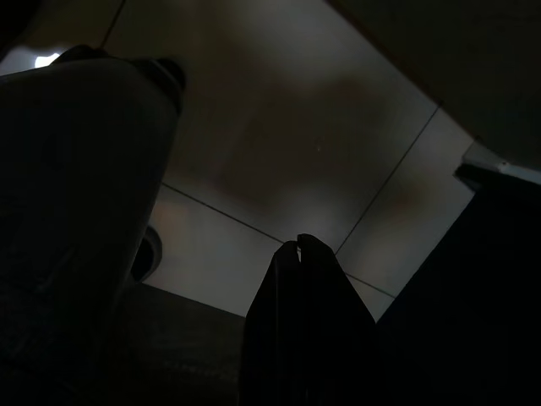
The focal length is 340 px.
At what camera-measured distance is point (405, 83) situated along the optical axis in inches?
24.23

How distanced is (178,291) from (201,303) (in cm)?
5.4

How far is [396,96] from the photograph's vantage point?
2.047 ft

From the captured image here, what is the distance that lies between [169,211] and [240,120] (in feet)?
0.66

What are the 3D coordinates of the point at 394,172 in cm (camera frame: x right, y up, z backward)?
(24.9, 4.4, -68.7)

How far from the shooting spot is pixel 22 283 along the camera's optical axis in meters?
0.08

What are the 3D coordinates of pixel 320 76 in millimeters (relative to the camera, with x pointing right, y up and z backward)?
(85, 199, -578)

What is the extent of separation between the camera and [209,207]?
2.021 ft

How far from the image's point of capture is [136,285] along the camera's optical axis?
2.029 ft

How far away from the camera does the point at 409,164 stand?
0.69m

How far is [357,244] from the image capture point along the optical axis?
0.73 meters

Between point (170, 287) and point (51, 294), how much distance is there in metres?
0.60

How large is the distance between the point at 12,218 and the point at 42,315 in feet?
0.12

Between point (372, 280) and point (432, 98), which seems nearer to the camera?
point (432, 98)

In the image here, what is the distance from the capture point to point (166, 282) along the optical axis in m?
0.64

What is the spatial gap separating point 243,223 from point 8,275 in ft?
1.85

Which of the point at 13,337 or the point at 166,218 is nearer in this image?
the point at 13,337

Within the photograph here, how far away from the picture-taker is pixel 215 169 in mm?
594

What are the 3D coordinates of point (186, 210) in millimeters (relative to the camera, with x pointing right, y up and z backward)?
(-150, -27, -608)

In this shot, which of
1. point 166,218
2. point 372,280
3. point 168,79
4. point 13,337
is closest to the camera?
point 13,337

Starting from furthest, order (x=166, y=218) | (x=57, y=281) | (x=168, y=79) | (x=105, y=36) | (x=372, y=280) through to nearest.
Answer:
(x=372, y=280) → (x=166, y=218) → (x=105, y=36) → (x=168, y=79) → (x=57, y=281)

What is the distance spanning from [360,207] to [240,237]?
250mm

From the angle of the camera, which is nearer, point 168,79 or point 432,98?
point 168,79
